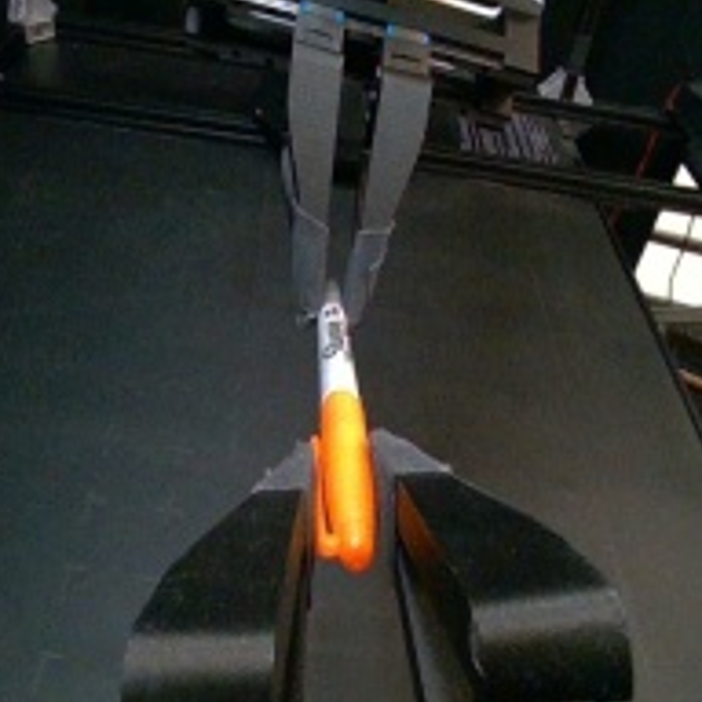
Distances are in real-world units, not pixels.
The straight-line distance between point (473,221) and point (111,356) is 39.3 cm.
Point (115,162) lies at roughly 60.3 cm from the camera.
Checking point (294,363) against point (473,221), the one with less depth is point (294,363).
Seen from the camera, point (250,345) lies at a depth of 47.5 cm.
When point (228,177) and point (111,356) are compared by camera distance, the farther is point (228,177).
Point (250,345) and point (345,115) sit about 26.8 cm from each other.
